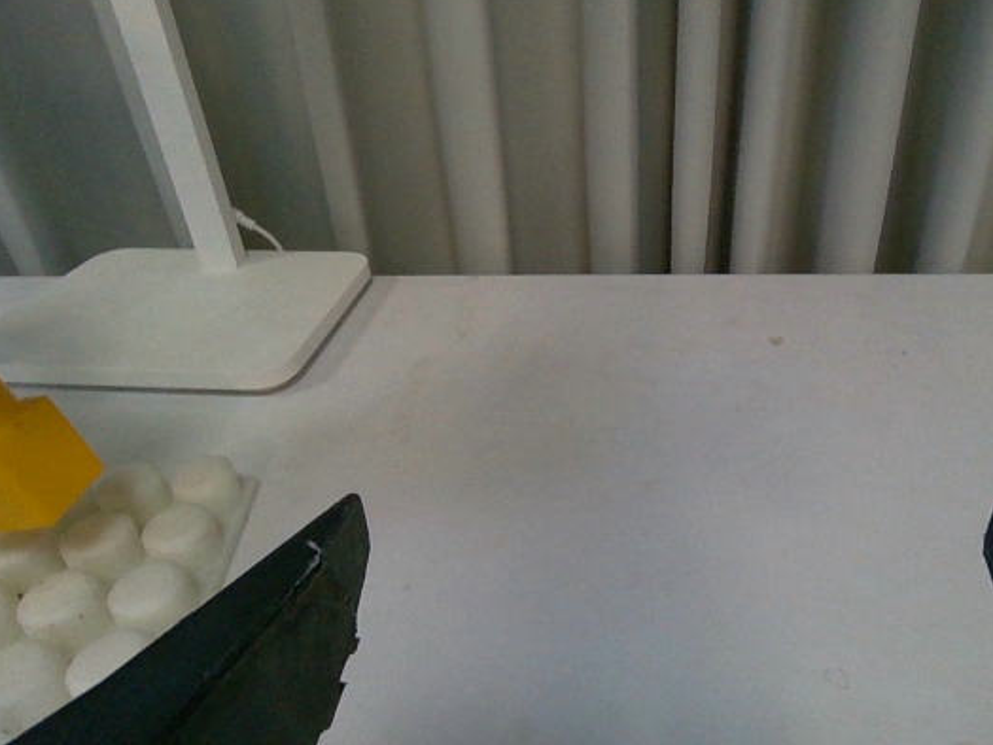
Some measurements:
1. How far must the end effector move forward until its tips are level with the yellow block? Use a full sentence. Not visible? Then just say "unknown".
Moving straight along its axis, the tool tip reaches the level of the yellow block after 12.4 centimeters.
